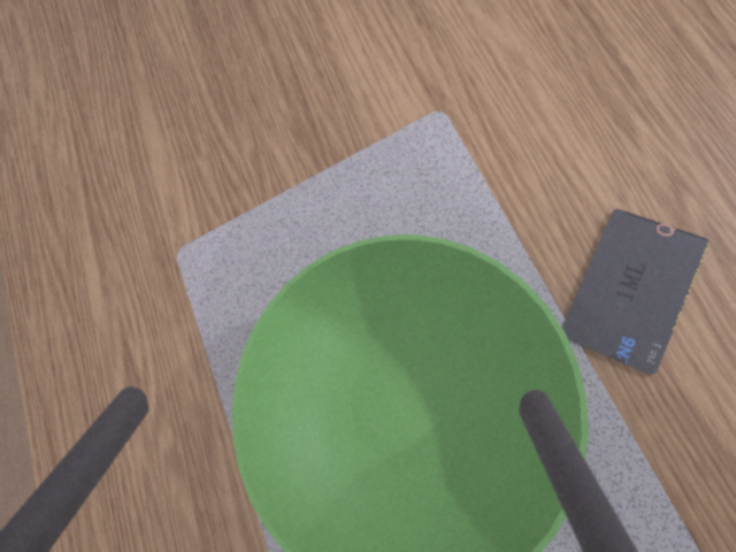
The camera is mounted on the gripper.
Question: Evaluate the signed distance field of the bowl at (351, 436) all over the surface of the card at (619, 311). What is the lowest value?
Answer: 3 centimetres

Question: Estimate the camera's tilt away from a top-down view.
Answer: 19°

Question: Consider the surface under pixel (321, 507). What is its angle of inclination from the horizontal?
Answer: 52°

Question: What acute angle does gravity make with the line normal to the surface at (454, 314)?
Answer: 35°

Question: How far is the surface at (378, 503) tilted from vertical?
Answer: 57°

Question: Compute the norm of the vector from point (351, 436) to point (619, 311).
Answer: 18 centimetres

